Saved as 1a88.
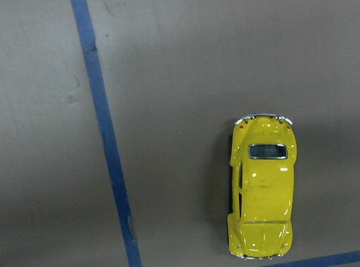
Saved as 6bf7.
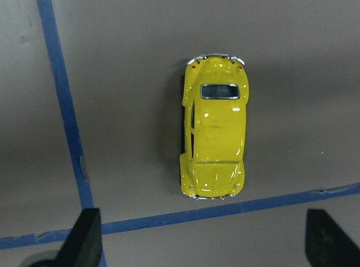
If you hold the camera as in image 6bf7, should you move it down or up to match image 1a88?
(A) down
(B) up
(B)
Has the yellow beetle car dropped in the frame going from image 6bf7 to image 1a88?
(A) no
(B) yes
(B)
